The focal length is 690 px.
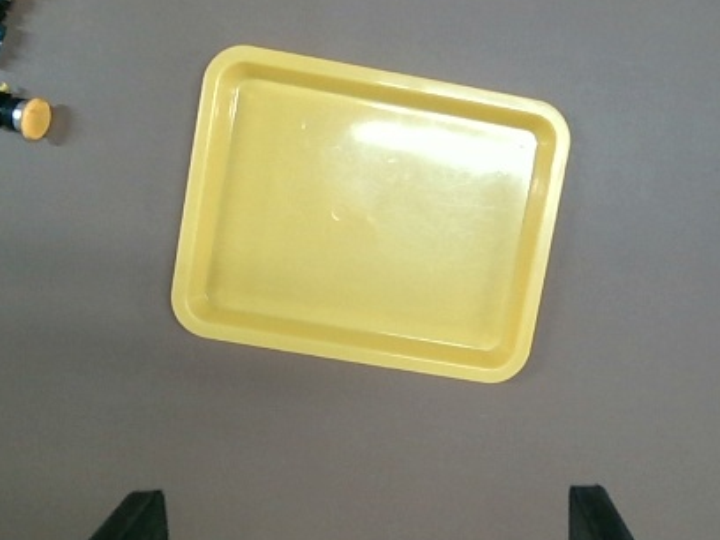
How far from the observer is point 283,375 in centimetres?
66.1

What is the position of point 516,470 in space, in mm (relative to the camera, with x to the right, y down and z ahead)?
(154, 196, 663)

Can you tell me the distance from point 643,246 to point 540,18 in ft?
0.774

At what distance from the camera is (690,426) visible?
0.653 metres

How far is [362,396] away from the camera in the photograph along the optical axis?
660 millimetres

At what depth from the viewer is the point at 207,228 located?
63.8 centimetres

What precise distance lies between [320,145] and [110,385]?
302mm

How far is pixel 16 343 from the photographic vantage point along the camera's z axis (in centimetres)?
66.7

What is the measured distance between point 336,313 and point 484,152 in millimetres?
206

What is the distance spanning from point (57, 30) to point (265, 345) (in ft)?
1.126

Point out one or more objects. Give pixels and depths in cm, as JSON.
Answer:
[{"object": "yellow tray", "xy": [373, 214], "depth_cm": 64.3}]

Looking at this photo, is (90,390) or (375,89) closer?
(375,89)

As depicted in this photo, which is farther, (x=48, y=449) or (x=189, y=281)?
(x=48, y=449)

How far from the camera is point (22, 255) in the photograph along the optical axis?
658 millimetres

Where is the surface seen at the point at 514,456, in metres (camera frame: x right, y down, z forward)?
(0.151, 0.182, 0.662)

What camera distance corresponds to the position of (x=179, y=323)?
0.659 m

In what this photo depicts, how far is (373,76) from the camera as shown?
607mm

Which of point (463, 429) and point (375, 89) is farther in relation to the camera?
point (463, 429)
